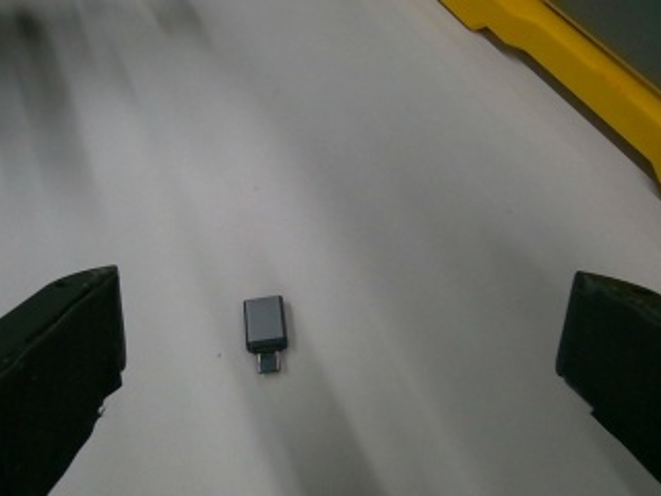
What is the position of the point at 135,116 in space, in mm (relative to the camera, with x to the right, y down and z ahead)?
(-99, -66, 219)

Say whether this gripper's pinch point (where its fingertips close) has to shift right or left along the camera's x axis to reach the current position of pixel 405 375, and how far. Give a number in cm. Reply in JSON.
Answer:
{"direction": "right", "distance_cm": 2.6}

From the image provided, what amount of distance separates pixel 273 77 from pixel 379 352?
15.0cm

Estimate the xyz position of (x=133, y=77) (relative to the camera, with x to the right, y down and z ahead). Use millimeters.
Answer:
(-106, -92, 233)

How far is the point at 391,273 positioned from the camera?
6.96 inches

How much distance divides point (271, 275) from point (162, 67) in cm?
14.1

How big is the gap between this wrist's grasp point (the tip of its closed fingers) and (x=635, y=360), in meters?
0.062

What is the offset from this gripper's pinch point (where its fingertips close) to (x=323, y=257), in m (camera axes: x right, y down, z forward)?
(-0.003, -0.003, 0.068)

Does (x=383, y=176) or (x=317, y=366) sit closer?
(x=317, y=366)

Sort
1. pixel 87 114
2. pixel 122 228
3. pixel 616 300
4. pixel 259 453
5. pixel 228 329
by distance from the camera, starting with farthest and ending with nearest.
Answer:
pixel 87 114, pixel 122 228, pixel 228 329, pixel 259 453, pixel 616 300

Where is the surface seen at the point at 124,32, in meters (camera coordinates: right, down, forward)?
(-0.119, -0.125, 0.250)

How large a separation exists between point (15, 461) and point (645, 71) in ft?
0.747

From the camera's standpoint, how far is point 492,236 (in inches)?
7.24

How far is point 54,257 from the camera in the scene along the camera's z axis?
18.2 centimetres

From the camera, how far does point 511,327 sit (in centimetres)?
16.6

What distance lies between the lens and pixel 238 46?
0.242 metres

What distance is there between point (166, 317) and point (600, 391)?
0.460 ft

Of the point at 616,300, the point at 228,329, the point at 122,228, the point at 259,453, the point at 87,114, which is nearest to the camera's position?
the point at 616,300

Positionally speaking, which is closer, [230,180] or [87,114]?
[230,180]

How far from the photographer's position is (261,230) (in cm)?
18.7

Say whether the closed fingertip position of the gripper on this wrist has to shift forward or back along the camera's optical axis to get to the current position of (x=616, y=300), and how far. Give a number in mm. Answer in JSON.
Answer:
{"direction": "back", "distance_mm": 33}

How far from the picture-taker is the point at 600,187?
194 millimetres

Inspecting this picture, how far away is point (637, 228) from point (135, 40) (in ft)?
0.865

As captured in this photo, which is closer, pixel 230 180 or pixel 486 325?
pixel 486 325

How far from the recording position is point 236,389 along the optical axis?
0.512 feet

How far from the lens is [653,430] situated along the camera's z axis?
75 millimetres

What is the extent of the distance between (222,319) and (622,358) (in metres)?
0.127
